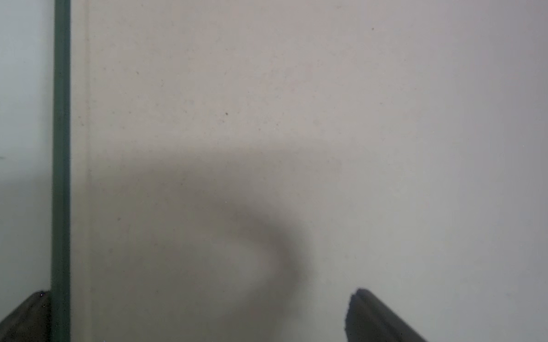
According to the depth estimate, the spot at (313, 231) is 12.5 centimeters from the camera.
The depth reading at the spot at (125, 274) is 9.5 centimeters.
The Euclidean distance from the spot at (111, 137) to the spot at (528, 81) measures 20.3 centimeters.
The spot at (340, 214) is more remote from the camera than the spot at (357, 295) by 2.5 centimeters.
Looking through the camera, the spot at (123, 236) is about 9.5 centimeters away.
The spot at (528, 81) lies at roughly 18.4 centimeters from the camera.
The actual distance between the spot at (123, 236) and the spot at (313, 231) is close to 6.8 centimeters.
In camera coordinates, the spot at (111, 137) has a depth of 9.4 centimeters.
